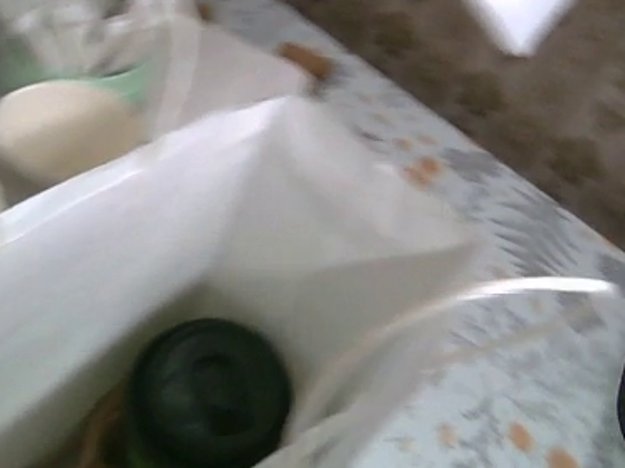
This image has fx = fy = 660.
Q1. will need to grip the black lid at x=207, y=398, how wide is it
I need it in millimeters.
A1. Approximately 81mm.

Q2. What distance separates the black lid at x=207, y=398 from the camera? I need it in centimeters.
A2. Its depth is about 33.2cm.

